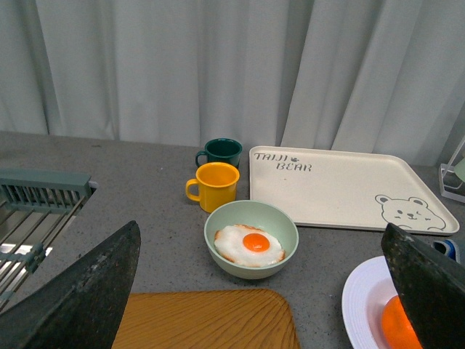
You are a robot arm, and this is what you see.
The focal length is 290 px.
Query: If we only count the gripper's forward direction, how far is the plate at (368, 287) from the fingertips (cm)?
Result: ~18.1 cm.
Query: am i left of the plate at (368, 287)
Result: Yes.
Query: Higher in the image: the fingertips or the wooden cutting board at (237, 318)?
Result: The fingertips.
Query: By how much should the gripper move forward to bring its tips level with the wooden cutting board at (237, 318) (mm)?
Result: ~142 mm.
